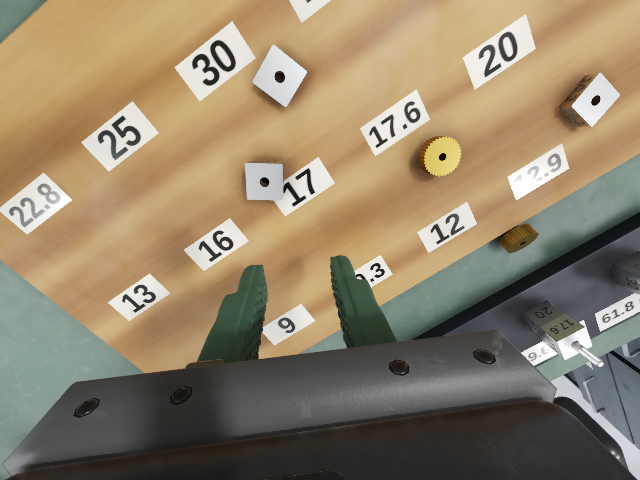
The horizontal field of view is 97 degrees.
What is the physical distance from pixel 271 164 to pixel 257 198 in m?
0.025

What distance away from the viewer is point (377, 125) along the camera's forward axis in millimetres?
195

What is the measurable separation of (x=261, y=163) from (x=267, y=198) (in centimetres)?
2.3

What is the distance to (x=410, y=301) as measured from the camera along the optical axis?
266 millimetres

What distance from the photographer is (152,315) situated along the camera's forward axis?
23.3cm

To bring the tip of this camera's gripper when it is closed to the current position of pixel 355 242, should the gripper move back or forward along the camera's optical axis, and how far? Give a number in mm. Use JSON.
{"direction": "forward", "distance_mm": 63}

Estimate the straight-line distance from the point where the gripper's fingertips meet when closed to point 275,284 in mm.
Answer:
76

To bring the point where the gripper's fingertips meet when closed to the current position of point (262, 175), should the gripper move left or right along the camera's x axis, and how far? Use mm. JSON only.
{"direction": "left", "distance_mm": 26}

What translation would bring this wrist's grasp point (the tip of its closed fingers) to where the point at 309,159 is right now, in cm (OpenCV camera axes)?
(0.5, -7.7, 3.7)

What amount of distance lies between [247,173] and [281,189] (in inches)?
0.95

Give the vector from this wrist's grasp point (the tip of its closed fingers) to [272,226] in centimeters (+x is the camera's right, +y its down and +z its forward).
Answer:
(-2.4, -3.0, 5.2)

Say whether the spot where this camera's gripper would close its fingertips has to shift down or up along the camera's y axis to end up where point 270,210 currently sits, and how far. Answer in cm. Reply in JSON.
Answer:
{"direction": "up", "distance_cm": 4.2}

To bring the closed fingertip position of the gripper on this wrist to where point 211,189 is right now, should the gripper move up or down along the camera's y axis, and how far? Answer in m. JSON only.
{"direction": "up", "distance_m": 0.056}

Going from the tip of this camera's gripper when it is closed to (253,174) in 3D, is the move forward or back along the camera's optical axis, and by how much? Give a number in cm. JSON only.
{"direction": "forward", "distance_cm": 2.5}

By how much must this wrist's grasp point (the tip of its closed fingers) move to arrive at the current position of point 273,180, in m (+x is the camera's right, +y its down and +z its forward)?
(-0.019, -0.060, 0.027)

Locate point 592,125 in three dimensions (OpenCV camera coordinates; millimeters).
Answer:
(189, -79, 198)

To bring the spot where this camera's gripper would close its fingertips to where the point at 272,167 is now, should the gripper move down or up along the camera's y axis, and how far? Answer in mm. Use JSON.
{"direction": "up", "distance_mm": 68}

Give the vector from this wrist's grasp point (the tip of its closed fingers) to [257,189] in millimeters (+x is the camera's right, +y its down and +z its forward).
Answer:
(-30, -54, 29)

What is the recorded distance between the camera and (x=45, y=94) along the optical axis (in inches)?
6.76

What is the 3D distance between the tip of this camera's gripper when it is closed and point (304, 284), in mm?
75
